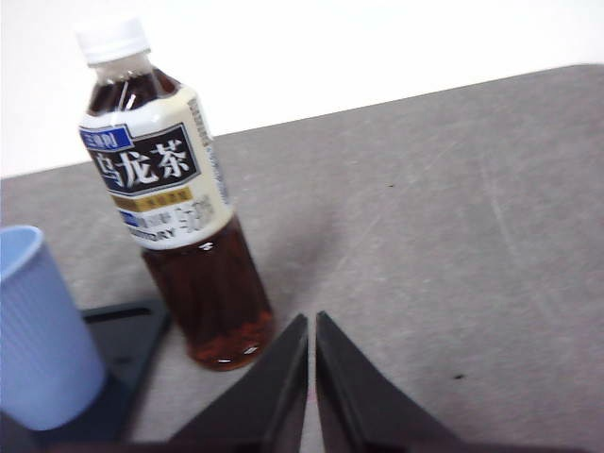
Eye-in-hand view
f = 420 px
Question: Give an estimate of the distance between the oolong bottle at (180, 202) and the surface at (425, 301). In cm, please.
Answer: Approximately 17.5 centimetres.

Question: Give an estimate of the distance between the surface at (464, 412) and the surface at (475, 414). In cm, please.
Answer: Approximately 0.5 centimetres.

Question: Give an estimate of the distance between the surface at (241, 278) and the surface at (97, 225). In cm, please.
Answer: Approximately 30.9 centimetres.

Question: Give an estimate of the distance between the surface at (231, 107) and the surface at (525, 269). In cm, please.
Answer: Approximately 51.2 centimetres.

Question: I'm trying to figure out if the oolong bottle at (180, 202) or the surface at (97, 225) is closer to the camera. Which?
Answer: The oolong bottle at (180, 202).

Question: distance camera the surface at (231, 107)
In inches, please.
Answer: Approximately 26.5 inches.

